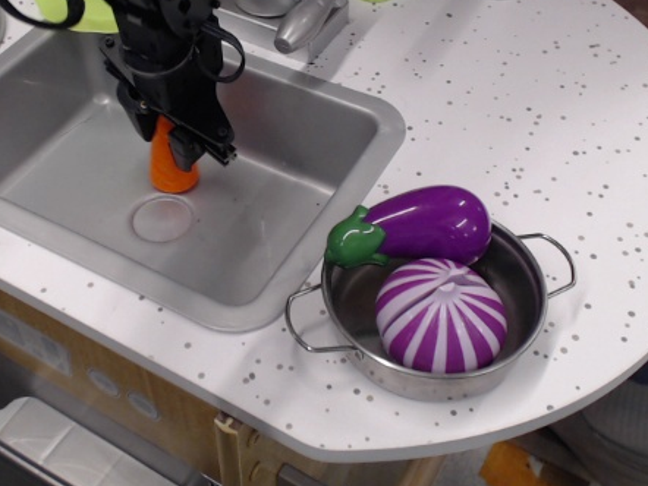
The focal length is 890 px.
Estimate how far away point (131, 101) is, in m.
0.516
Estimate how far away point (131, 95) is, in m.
0.514
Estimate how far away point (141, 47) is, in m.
0.443
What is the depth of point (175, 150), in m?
0.516
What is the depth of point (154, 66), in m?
0.450
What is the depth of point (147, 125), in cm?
55.2
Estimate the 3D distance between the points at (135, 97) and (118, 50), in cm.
6.6
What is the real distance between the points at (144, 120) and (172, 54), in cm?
10.3
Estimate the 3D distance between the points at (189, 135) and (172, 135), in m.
0.011
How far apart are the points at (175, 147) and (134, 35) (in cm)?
9.3
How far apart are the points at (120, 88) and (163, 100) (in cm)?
4.6
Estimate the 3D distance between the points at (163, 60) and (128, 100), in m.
0.077
